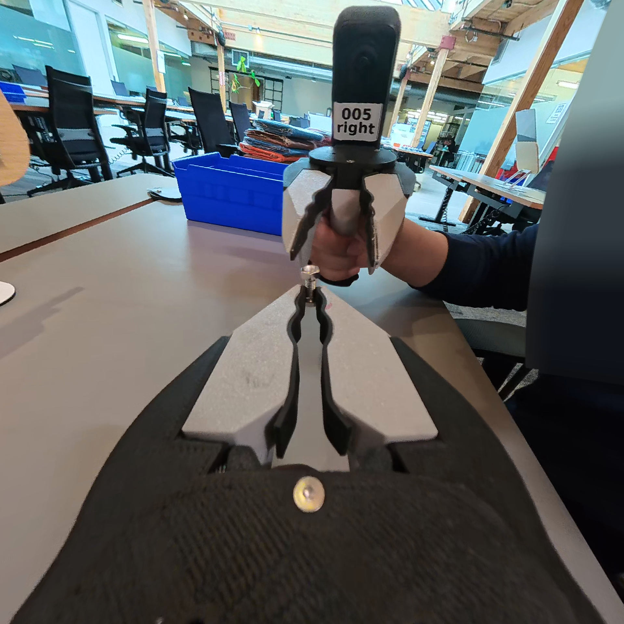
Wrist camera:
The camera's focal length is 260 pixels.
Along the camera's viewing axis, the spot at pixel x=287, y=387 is 76 mm out.
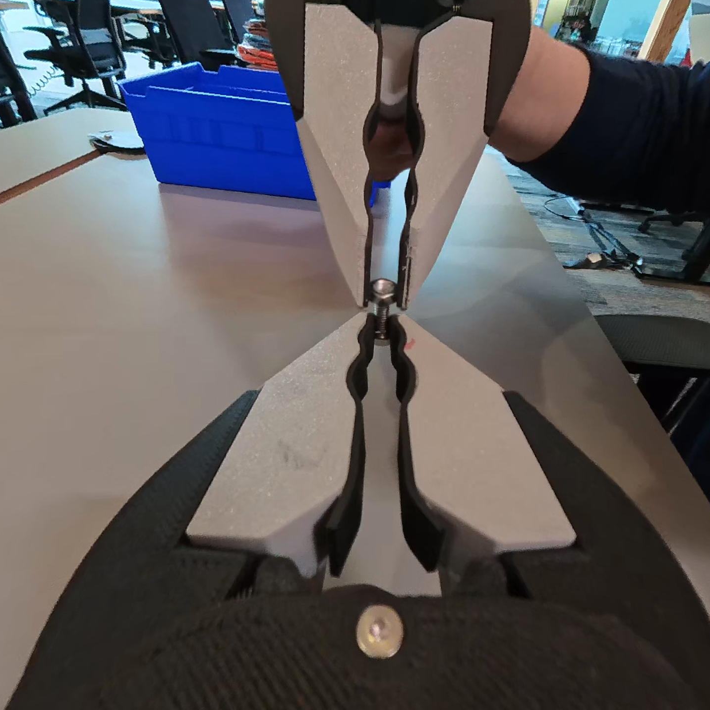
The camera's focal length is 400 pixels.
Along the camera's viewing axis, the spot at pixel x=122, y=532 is 68 mm out.
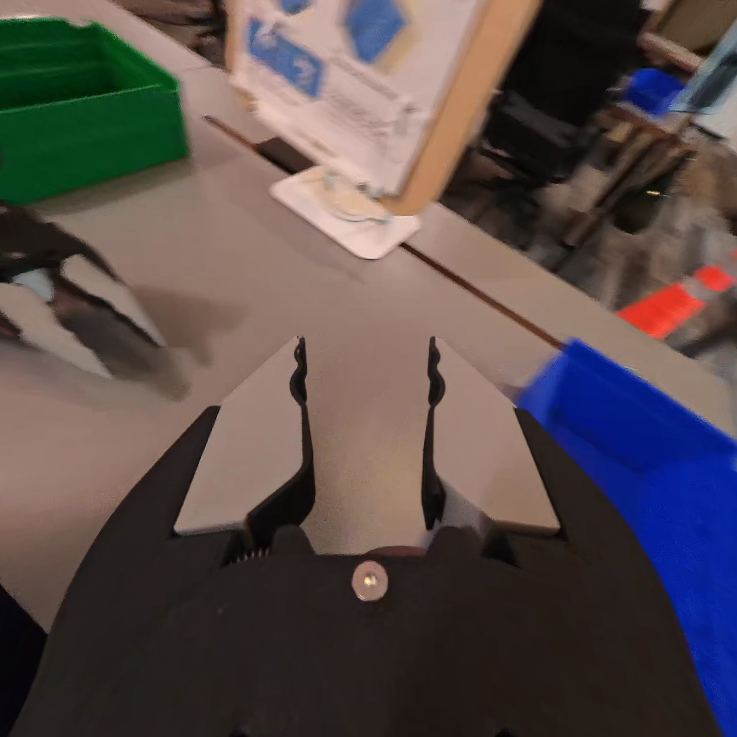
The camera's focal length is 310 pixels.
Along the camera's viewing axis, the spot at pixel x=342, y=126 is 368 mm out.
